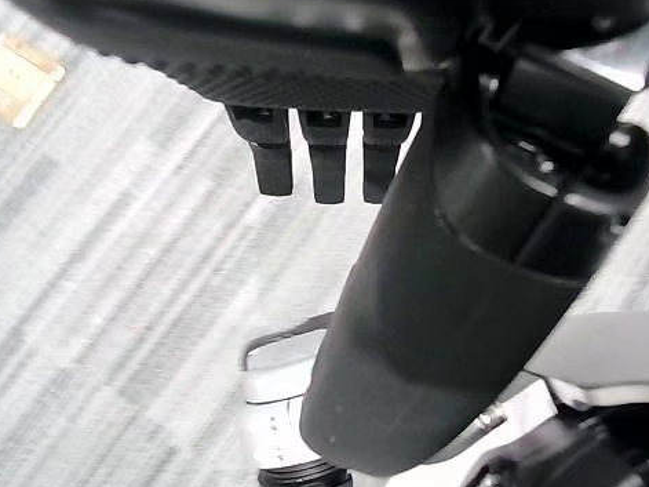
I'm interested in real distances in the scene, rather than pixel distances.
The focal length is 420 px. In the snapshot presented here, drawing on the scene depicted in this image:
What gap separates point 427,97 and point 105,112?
28.26 inches

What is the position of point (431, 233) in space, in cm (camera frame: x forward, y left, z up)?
(6.1, -1.6, 0.1)

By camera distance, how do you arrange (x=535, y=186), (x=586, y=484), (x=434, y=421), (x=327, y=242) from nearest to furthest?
1. (x=535, y=186)
2. (x=434, y=421)
3. (x=586, y=484)
4. (x=327, y=242)

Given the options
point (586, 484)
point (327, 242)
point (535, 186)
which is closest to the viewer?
point (535, 186)

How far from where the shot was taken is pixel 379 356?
0.08 metres

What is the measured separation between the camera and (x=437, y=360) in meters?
0.07

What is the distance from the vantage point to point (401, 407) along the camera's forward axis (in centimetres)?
8.8

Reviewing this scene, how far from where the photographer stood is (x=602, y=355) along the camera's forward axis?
0.13 m

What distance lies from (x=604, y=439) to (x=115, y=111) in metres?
0.72

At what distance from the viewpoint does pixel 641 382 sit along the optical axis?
0.375ft

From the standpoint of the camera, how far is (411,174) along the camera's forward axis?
63mm

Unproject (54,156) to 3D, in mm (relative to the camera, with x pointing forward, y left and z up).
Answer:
(665, 397, 128)

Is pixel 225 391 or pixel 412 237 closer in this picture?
pixel 412 237

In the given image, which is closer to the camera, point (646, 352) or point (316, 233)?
point (646, 352)

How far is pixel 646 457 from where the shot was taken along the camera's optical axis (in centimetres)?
11.3

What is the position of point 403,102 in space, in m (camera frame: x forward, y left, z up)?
(0.066, -0.013, 0.022)

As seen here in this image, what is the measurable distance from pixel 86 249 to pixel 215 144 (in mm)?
242

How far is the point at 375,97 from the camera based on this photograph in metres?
0.07

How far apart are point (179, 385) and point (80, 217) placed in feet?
0.94

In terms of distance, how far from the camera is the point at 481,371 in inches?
2.76

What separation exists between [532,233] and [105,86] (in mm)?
753

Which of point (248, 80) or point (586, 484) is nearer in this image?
point (248, 80)

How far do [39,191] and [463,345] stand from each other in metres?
0.74
